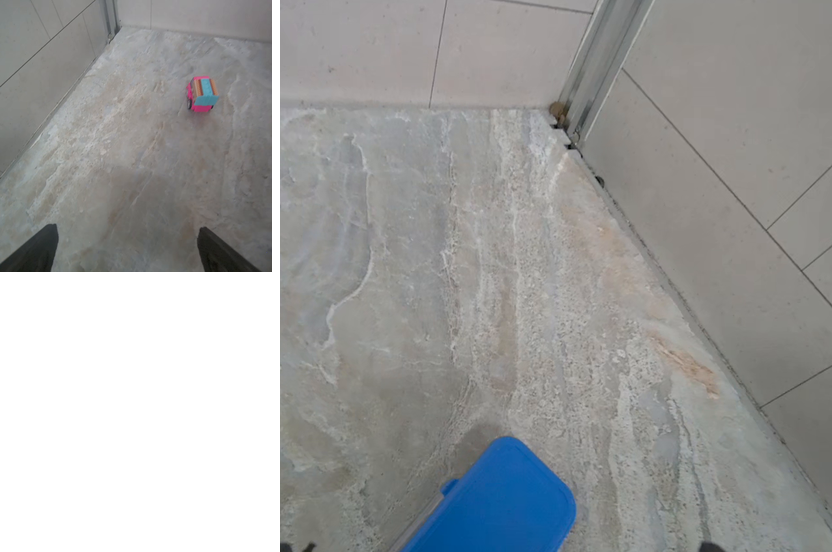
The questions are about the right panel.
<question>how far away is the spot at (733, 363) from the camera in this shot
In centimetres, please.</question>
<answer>That's 39.4 centimetres.</answer>
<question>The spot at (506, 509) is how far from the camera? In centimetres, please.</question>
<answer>It's roughly 18.6 centimetres from the lens.</answer>
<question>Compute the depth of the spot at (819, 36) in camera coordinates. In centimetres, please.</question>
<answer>Estimated at 31.8 centimetres.</answer>
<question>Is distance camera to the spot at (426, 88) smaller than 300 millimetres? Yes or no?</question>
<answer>No</answer>
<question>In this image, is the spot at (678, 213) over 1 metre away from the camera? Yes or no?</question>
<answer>No</answer>
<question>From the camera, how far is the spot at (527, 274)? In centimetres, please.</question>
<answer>The camera is 30.1 centimetres from the spot at (527, 274).</answer>
